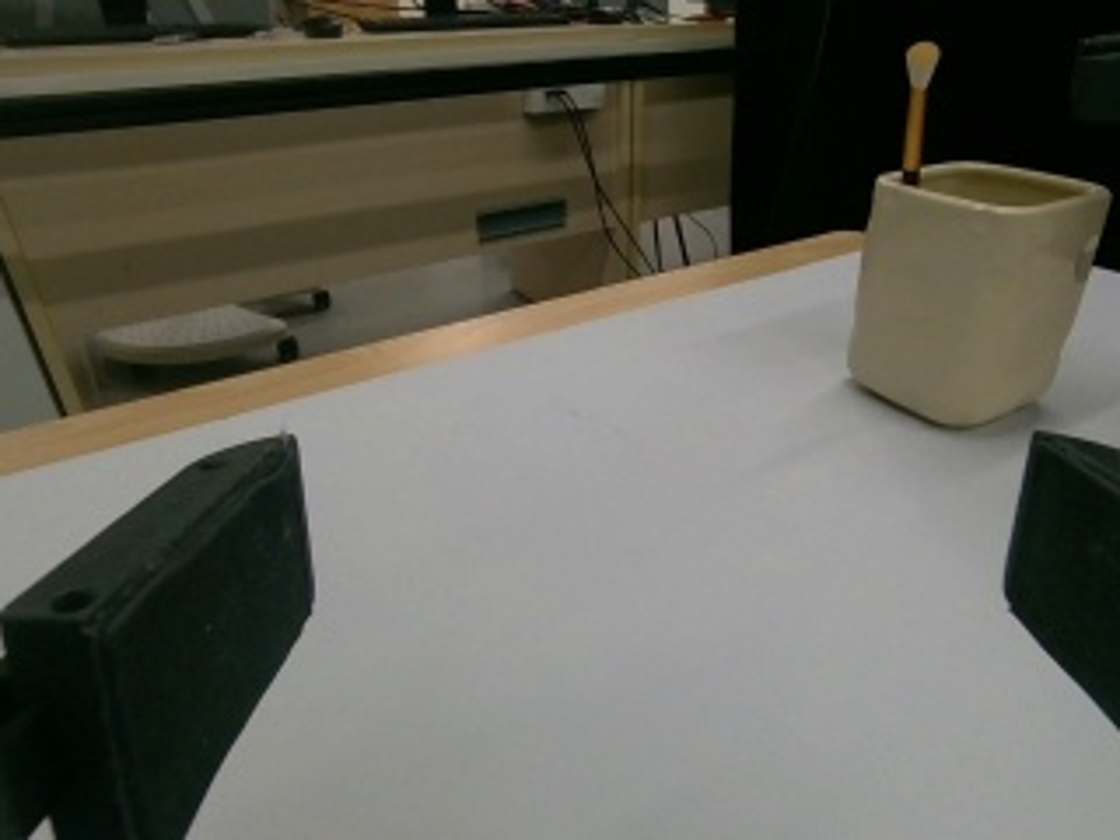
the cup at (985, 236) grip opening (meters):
0.097
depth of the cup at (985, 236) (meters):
0.313
